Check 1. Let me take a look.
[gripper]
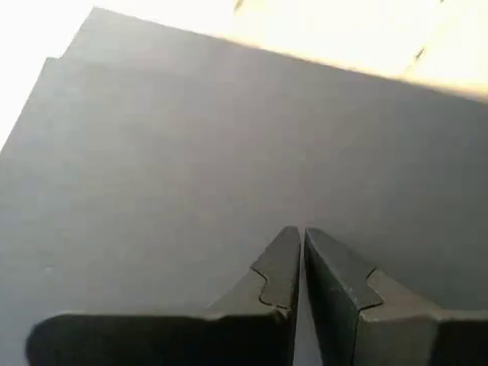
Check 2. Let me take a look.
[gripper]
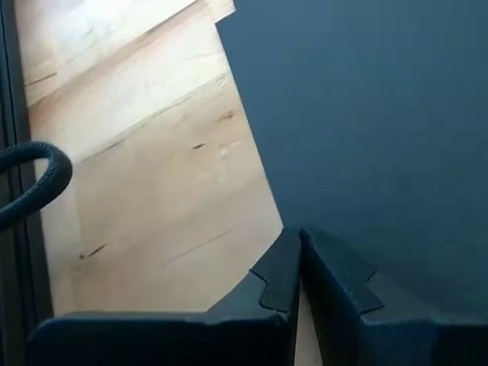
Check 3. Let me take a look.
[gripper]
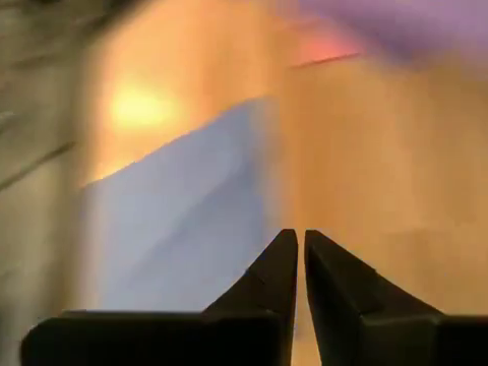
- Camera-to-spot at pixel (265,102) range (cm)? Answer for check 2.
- about 12.6 cm
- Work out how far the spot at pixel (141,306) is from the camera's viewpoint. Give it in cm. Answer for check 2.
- about 12.7 cm
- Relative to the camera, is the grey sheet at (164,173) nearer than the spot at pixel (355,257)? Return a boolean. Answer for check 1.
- false
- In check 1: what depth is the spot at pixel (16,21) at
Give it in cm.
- about 21.4 cm
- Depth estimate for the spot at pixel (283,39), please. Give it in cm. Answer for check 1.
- about 14.0 cm
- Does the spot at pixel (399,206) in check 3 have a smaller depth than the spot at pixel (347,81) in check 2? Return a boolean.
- false
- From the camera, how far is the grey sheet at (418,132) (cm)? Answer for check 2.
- about 10.3 cm
